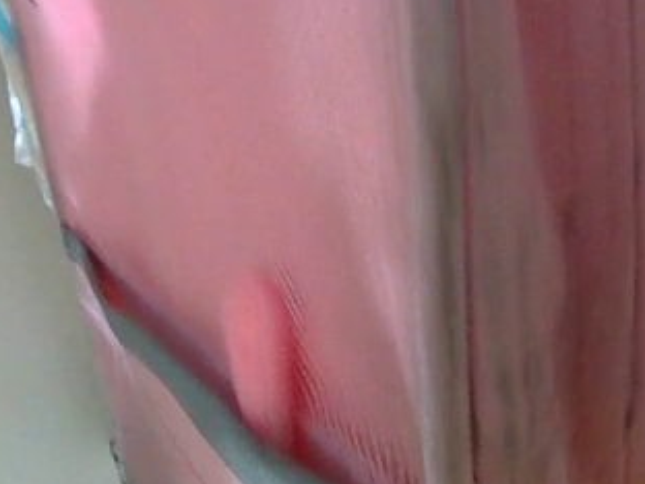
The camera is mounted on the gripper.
From where the picture was taken, pixel (5,478) is about 27.3 inches away.
Straight-line distance, pixel (25,334) to pixel (54,261): 2.6 inches.
Measured in 3D, the distance from pixel (5,478) to pixel (3,456) is 0.8 inches.
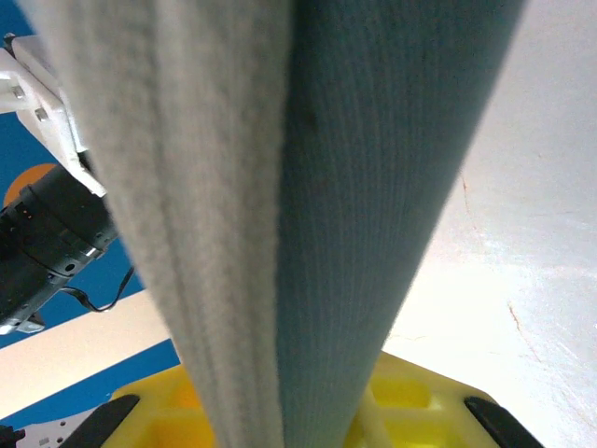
From where the picture was taken, pixel (444,295) is about 9.3 inches away.
Straight-line distance, pixel (18,186) to pixel (520,59): 32.3 inches.
Measured in 3D, the distance from pixel (509,193) to pixel (510,341) is 3.4 inches.
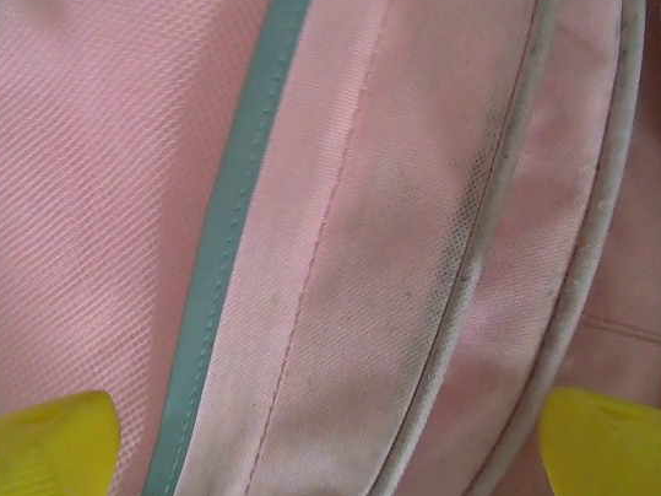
From where the picture was taken, pixel (509,149) is about 4.5 inches away.
Straight-line distance, pixel (215,491) to pixel (626,48): 5.8 inches.
Measured in 3D, the distance from pixel (509,149) to pixel (458,345) is 1.9 inches.
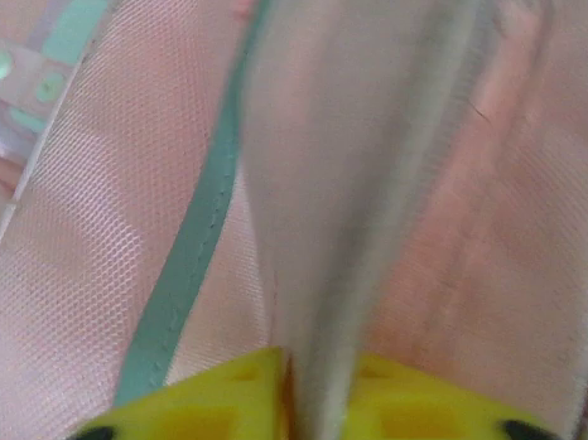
From where the picture was taken, pixel (435,439) is about 2.7 inches away.
Straight-line distance, pixel (188,422) to pixel (524,397): 2.4 inches.
Measured in 3D, the distance from pixel (435,439) to pixel (391,435) is 0.2 inches.
